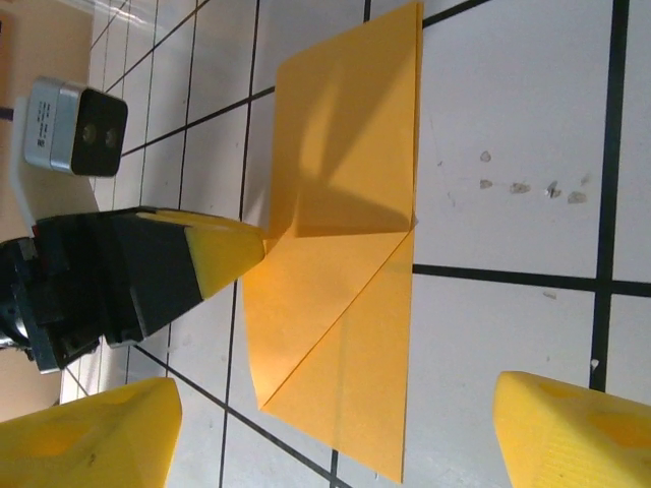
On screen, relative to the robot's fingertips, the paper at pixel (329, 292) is higher.
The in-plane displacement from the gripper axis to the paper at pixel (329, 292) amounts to 0.1 centimetres to the left and 3.3 centimetres down.
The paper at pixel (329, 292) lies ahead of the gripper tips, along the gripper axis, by 9.6 centimetres.
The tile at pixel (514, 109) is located 11.0 centimetres from the end effector's fingertips.
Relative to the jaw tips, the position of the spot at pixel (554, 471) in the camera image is lower.
